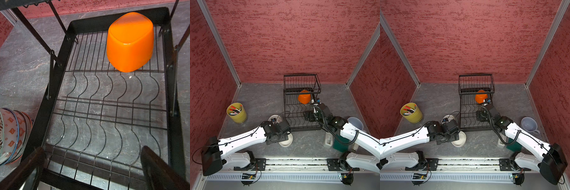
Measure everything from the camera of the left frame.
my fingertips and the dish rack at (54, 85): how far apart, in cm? 23.5 cm in a straight line.
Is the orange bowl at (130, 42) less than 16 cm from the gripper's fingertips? No
